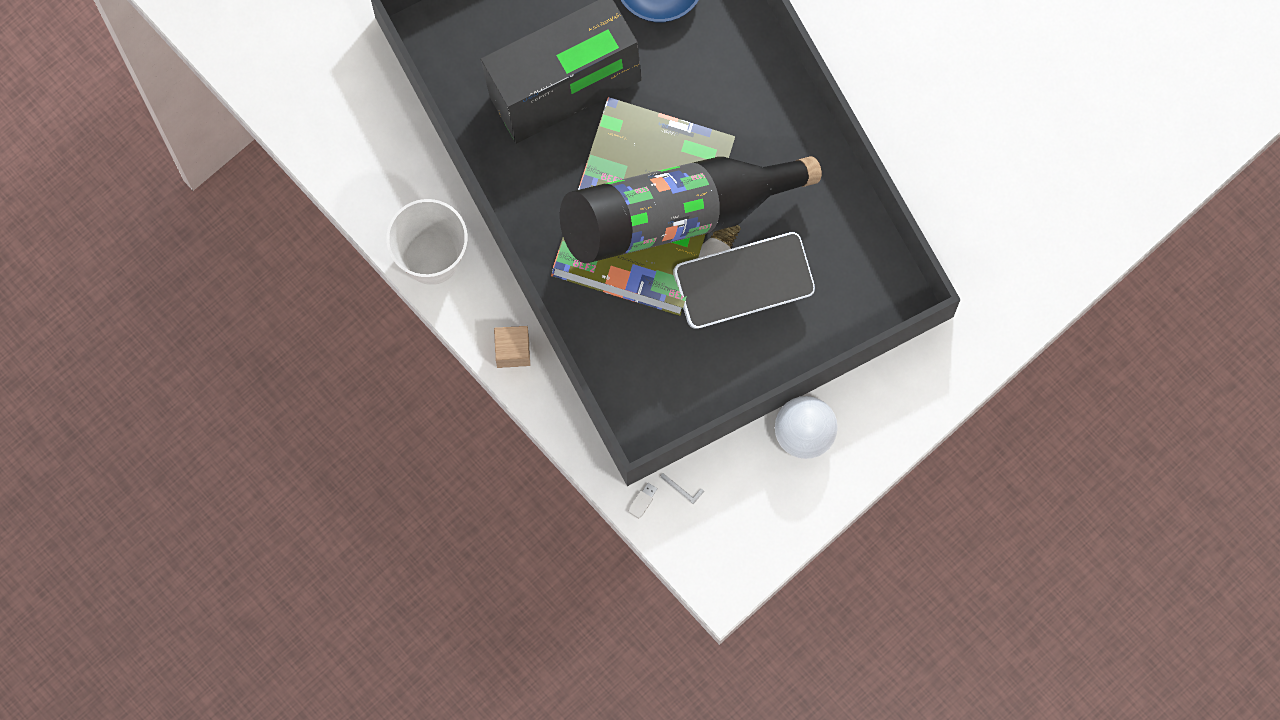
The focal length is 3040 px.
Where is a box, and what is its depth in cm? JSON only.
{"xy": [562, 69], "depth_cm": 324.7}
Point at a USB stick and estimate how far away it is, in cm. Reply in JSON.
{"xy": [642, 501], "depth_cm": 323.6}
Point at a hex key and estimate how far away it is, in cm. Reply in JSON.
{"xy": [681, 490], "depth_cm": 324.3}
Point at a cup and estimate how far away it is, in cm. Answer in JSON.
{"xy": [427, 240], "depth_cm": 331.0}
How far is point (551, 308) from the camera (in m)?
3.293
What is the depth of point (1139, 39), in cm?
336.8
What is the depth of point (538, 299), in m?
3.221
